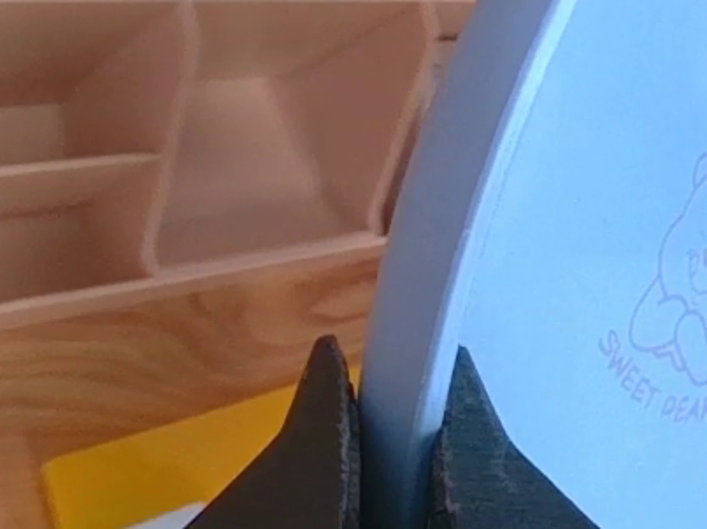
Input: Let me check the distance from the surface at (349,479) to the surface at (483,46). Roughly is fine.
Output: Roughly 45 mm
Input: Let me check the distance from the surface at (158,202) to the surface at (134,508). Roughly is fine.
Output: Roughly 86 mm
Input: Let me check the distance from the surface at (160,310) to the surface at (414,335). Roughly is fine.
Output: Roughly 254 mm
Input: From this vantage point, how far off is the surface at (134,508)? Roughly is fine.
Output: Roughly 317 mm
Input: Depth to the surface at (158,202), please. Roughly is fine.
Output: Roughly 297 mm
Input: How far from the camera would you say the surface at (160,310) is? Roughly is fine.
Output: Roughly 355 mm
